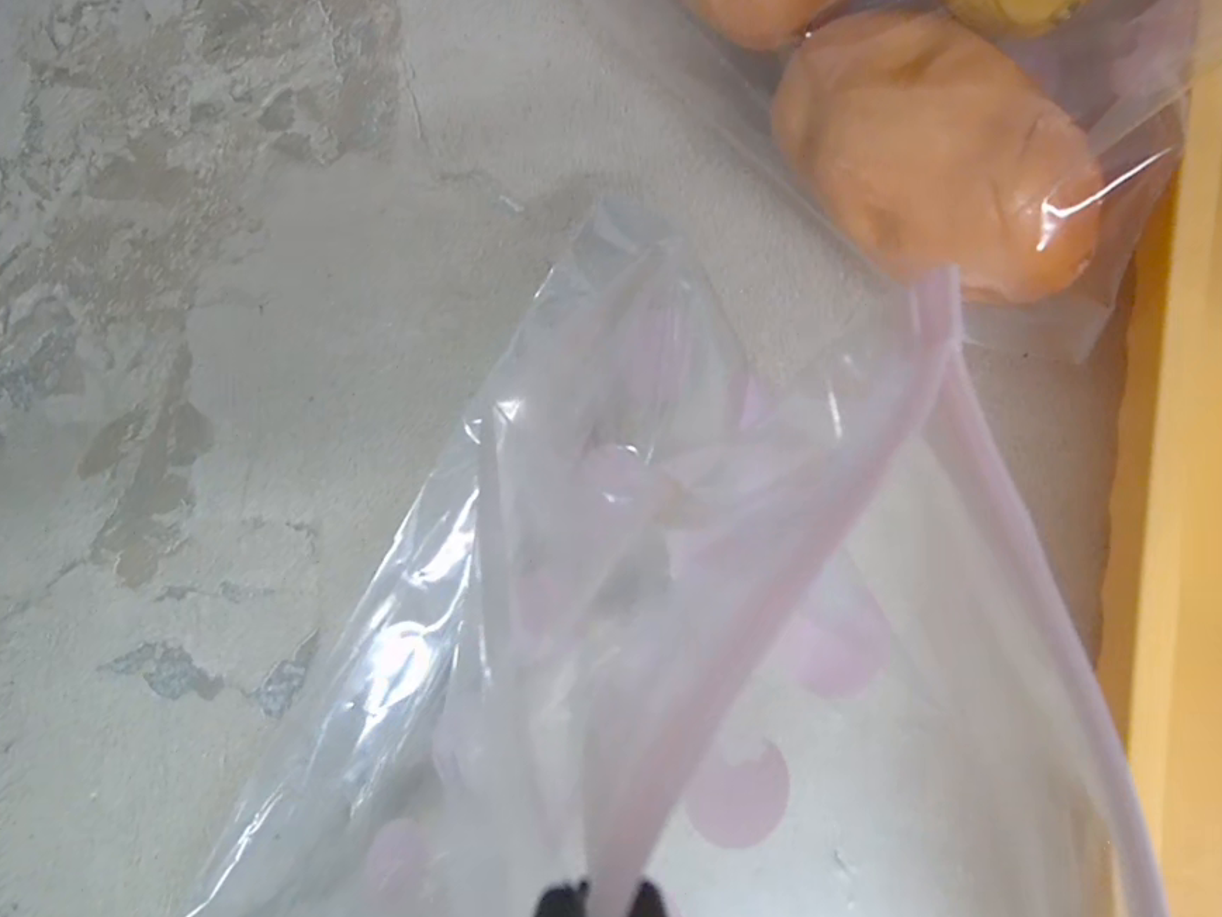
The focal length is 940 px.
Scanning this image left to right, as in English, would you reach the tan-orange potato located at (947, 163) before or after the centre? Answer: after
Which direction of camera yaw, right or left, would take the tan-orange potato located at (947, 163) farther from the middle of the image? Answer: left
